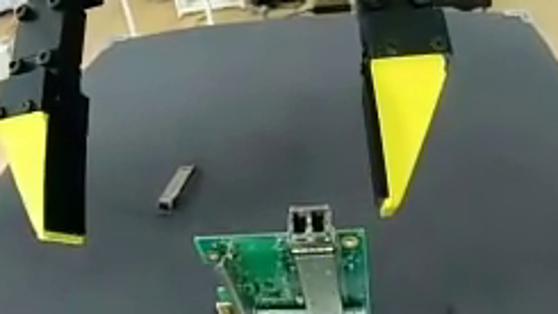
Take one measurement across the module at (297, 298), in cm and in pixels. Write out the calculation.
Actual size ~ 6.4 cm
Opposite edges: (217, 302), (368, 295)
Size in the image = sqrt((368 - 217)**2 + (302 - 295)**2) = 151 px
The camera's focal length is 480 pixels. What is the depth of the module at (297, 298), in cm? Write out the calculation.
Depth = focal length * actual size / size in the image = 480 * 6.4 / 151 = 20.3 cm
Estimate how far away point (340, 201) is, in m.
0.399
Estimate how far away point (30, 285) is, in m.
0.362
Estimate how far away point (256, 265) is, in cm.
18.3
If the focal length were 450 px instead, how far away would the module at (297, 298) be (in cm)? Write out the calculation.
Depth = focal length * actual size / size in the image = 450 * 6.4 / 151 = 19.1 cm
